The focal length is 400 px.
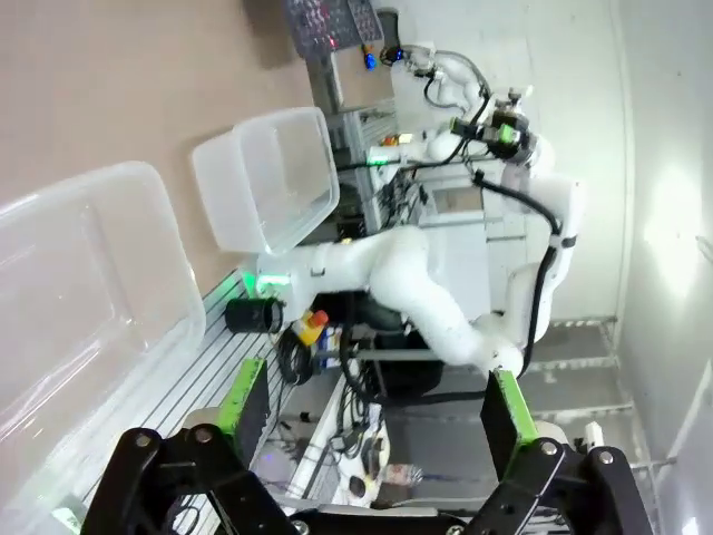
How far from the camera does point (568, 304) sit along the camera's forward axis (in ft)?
11.608

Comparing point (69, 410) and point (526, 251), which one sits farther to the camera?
point (526, 251)

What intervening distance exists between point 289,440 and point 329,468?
6.11 inches

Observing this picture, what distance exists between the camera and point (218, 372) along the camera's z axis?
797 mm

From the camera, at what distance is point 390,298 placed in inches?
32.64

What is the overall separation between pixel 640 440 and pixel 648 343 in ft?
2.620

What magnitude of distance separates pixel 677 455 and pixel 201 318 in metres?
2.933

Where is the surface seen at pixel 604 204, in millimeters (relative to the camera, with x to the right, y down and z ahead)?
(2174, -604, 3058)

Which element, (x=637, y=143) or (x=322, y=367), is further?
(x=637, y=143)

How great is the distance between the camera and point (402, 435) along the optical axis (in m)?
3.102

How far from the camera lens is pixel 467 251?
2.139m

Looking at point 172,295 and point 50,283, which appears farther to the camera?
point 172,295

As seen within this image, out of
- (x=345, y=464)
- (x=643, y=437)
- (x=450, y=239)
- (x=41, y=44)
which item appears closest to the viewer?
(x=41, y=44)

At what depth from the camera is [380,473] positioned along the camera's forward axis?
1374 millimetres

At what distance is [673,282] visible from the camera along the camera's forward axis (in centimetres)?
233.1

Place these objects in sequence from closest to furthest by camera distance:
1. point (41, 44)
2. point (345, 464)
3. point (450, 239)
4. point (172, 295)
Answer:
1. point (41, 44)
2. point (172, 295)
3. point (345, 464)
4. point (450, 239)

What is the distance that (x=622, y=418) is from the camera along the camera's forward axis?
2655 millimetres

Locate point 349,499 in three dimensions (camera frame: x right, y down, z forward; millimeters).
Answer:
(-23, 700, 1118)

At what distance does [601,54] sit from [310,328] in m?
3.263

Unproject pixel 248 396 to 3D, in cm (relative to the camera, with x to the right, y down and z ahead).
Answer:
(-3.3, 3.8, 11.7)

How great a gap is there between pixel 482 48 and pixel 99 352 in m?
3.372

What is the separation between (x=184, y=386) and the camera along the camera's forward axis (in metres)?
0.699

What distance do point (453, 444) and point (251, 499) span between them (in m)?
3.237
